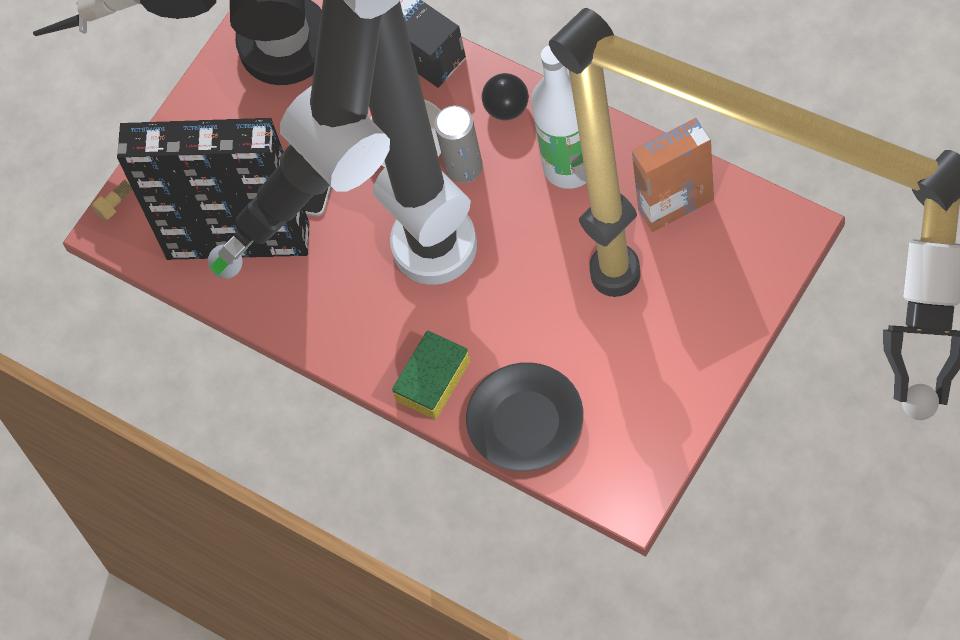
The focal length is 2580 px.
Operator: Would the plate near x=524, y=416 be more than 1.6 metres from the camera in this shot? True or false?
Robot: true
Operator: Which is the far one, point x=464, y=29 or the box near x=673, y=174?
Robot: point x=464, y=29
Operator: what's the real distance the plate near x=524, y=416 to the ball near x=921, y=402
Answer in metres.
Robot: 0.65 metres
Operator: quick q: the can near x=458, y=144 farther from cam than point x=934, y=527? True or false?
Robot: false
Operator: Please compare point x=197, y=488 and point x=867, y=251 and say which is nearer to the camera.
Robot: point x=197, y=488
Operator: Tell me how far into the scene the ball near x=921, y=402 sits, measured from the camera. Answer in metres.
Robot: 3.00 metres
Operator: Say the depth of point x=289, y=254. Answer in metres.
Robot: 3.60 metres
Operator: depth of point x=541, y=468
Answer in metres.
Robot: 3.40 metres
